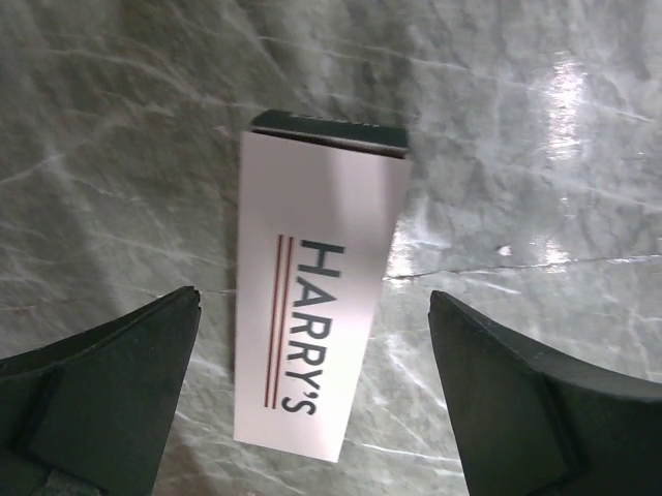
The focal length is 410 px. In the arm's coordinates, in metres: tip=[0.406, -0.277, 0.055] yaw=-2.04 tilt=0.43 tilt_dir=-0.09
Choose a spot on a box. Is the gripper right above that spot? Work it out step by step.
Box: pixel (323, 181)
Going straight down, the gripper lands at: (318, 286)
Offset right in the picture ≈ 0.002 m
Offset up in the picture ≈ 0.042 m
Picture right, in the arm's axes = (cos(yaw), sin(yaw)) = (cos(-2.04), sin(-2.04)) = (-0.452, -0.892)
Picture up, in the arm's axes = (-sin(yaw), cos(yaw)) = (0.892, -0.452)
Move = offset right × picture right + offset up × picture up = 0.002 × (-0.452, -0.892) + 0.042 × (0.892, -0.452) = (0.037, -0.021) m
Goal = tip + move = (0.406, -0.277) + (0.037, -0.021) = (0.443, -0.298) m
Distance to move = √(0.037² + (-0.021)²) = 0.043 m
Lined up (within 0.02 m)? 0.043 ≥ 0.02, so no
